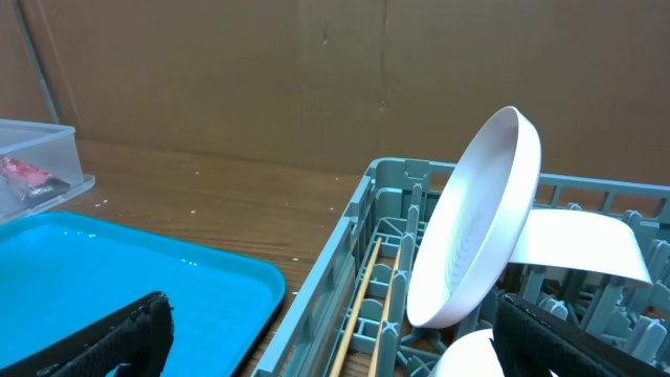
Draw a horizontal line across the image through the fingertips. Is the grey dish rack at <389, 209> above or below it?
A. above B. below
A.
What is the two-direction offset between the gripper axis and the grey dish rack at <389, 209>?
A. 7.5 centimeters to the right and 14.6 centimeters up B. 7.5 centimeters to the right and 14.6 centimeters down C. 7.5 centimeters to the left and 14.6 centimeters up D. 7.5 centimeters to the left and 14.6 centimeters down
B.
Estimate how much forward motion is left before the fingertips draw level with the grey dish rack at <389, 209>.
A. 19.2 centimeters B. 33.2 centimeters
B.
